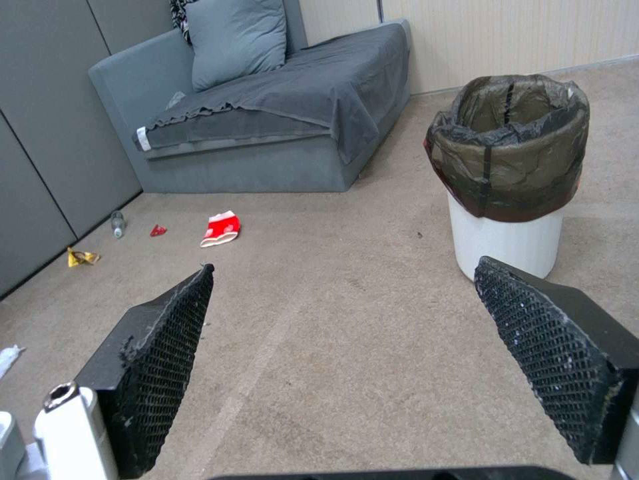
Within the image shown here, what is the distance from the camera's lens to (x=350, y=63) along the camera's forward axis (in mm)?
1205

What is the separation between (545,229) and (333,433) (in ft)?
1.492

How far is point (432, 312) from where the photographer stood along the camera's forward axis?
67.7cm

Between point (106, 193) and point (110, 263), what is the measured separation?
1.825ft

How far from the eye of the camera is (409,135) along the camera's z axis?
137.0 cm

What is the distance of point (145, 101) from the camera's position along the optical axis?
180.1 cm

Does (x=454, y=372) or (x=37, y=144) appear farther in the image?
(x=37, y=144)

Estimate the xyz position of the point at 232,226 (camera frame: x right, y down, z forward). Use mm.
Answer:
(-326, -44, 1235)

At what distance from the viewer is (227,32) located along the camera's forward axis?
5.673ft

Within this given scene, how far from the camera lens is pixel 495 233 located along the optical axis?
1.909 ft

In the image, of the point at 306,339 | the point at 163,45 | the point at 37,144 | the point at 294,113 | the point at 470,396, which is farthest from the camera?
the point at 163,45

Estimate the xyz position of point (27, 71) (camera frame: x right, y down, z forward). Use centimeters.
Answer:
(-133.8, -58.8, 148.1)

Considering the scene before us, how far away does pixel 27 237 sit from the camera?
151.7 centimetres

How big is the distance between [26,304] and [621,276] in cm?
192.3

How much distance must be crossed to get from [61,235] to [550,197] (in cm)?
200.6

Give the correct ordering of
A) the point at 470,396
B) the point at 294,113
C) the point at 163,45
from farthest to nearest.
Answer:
1. the point at 163,45
2. the point at 294,113
3. the point at 470,396

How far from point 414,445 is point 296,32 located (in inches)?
68.37

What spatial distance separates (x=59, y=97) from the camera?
1.587 metres

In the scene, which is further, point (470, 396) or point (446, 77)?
point (446, 77)

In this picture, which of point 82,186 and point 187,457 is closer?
point 187,457

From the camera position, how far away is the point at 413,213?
0.973 meters

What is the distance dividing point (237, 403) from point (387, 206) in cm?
63.8

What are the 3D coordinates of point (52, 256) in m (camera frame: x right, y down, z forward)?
(-1.325, 0.054, 1.599)
